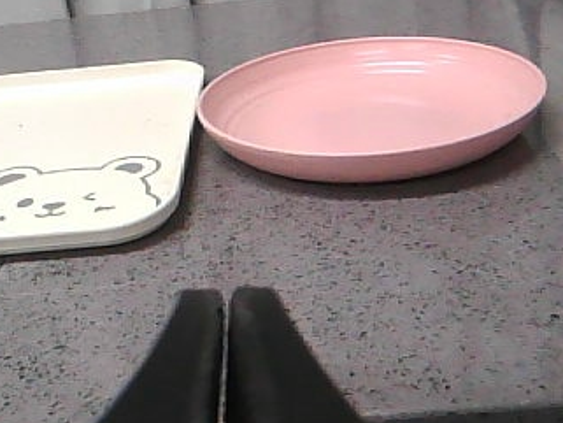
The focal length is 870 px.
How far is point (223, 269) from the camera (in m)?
0.39
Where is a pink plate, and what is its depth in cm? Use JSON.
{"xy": [362, 109], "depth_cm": 53.3}
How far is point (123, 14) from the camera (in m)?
0.89
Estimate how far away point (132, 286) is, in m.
0.38
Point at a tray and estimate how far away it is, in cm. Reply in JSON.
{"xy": [58, 158], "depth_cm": 52.4}
